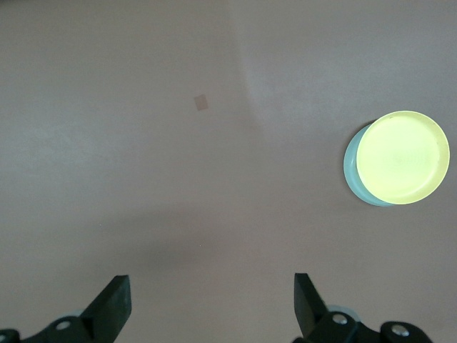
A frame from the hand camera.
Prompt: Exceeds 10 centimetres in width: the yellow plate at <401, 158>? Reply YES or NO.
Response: YES

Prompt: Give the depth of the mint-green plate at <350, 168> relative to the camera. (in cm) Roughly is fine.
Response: 57

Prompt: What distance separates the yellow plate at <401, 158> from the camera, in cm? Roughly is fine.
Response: 56

